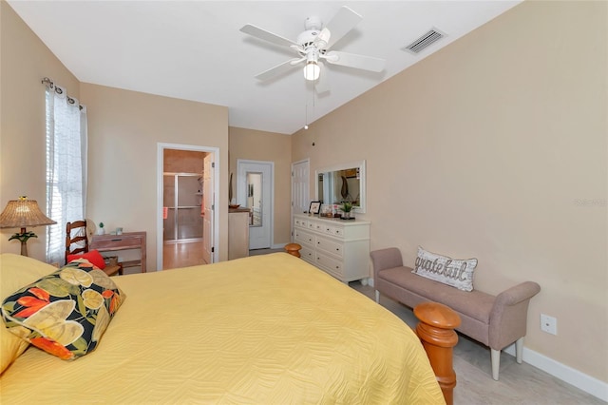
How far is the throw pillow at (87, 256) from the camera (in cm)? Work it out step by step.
Edges: (67, 256), (105, 265)
Physical size ≈ 38.5 cm
Size in the image = √((105 − 67)² + (265 − 256)²) = 39 px
Focal length ≈ 240 px
Distance = focal length × physical size ÷ size in the image = 240 × 38.5 ÷ 39 = 236.9 cm
